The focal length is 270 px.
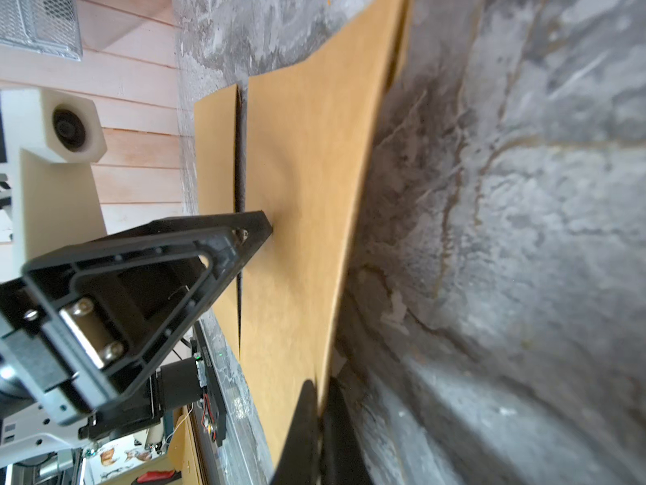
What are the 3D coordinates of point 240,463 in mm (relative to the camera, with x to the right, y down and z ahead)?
(-97, 242, 325)

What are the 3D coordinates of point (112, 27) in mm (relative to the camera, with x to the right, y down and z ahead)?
(-358, -341, 459)

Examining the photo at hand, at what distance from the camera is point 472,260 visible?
71 mm

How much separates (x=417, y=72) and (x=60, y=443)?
1.496ft

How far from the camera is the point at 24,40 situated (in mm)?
368

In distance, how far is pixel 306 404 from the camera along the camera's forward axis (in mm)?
80

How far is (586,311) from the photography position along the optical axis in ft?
0.174

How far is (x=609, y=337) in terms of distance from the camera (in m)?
0.051

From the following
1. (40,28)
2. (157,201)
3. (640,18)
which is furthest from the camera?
(157,201)

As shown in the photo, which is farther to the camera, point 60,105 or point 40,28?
point 40,28

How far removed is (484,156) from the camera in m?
0.066

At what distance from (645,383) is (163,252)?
0.464 ft

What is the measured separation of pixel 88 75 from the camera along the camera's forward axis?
1.524 feet

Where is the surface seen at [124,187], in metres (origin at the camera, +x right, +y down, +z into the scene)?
(-0.403, -0.105, 0.550)

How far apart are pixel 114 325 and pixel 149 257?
0.087 ft

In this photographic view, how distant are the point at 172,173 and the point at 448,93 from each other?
633 millimetres

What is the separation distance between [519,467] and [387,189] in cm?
7.7

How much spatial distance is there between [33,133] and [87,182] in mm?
29

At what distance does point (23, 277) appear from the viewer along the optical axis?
0.094 m

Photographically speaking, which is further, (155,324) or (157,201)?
(157,201)

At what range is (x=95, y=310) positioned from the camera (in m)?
0.105

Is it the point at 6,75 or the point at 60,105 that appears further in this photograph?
the point at 6,75

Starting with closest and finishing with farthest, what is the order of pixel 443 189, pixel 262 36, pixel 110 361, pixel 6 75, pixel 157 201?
pixel 443 189
pixel 110 361
pixel 262 36
pixel 6 75
pixel 157 201
